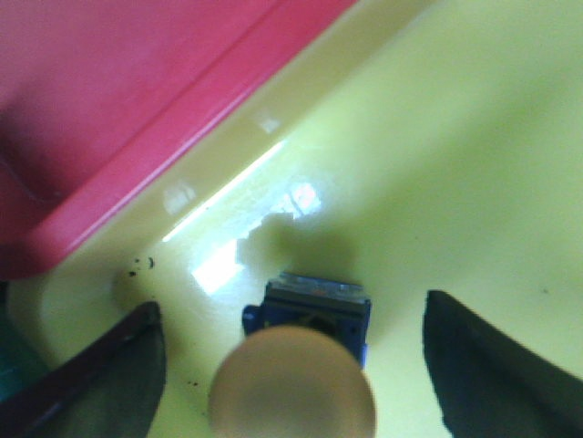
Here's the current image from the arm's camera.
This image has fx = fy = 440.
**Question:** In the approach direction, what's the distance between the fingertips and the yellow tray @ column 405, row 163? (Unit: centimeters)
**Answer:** 4.7

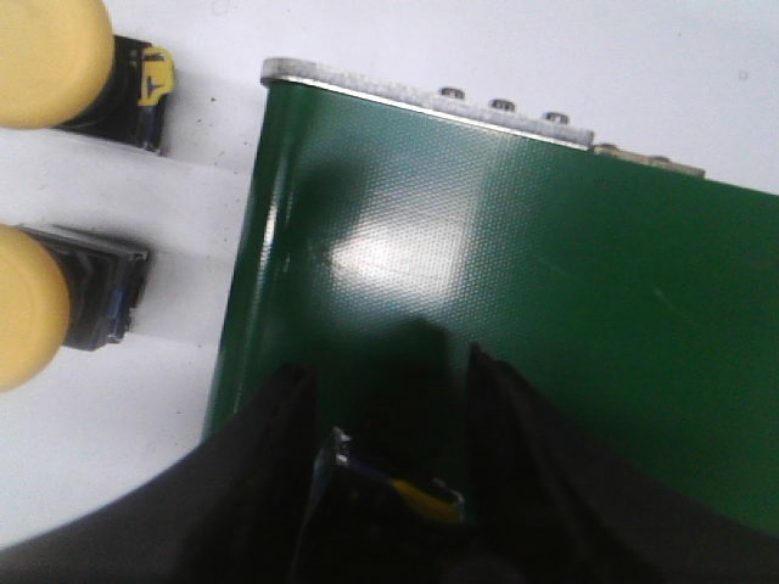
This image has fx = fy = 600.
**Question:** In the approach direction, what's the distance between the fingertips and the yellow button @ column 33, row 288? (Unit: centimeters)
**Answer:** 2.4

